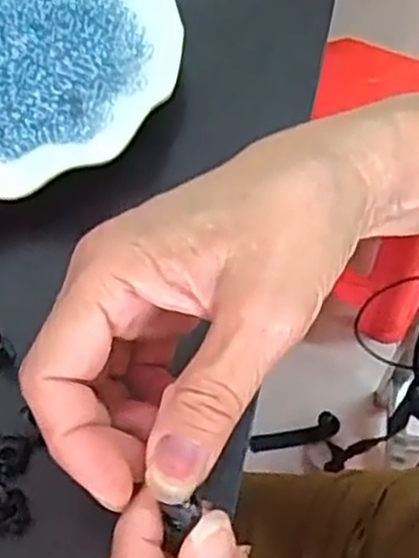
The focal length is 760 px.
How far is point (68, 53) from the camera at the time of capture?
1.257 feet

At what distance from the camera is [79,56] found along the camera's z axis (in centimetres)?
38.2

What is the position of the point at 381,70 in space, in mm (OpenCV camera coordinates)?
(219, -267, 1027)

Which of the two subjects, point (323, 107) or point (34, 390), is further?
point (323, 107)

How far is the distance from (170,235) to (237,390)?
4.8 cm

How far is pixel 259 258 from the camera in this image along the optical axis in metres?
0.21

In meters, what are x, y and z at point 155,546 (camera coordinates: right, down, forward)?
(-0.015, 0.076, 0.210)

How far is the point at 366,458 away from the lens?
90.0 centimetres

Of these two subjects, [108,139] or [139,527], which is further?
[108,139]

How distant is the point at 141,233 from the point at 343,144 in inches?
2.71

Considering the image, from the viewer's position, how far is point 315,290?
8.67 inches

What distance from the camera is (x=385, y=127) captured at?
0.818 feet

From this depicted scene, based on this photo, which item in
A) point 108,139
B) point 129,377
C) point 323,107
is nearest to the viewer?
point 129,377

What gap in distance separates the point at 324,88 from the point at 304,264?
0.86 m

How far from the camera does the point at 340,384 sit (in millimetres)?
1180

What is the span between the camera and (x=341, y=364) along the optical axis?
1.18 meters

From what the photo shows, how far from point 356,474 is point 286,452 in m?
0.48

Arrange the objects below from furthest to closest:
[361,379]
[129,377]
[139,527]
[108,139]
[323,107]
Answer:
[361,379] → [323,107] → [108,139] → [129,377] → [139,527]

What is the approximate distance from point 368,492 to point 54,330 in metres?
0.36

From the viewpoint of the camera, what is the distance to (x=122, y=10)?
40.0 centimetres

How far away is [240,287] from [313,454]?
82.9cm

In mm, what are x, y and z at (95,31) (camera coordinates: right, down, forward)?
(-58, -125, 392)
